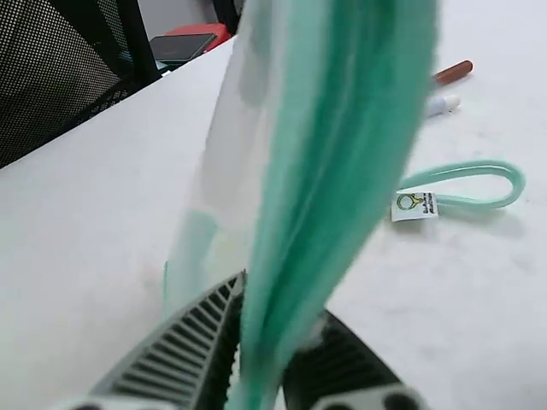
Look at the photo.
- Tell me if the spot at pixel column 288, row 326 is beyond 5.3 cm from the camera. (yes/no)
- Yes.
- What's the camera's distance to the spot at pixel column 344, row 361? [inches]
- I'd say 3.6 in.
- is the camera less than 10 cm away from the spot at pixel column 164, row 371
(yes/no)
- Yes.
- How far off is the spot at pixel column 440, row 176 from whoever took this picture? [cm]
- Roughly 28.1 cm from the viewpoint.
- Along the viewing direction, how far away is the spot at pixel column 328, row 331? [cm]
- Roughly 10.1 cm from the viewpoint.
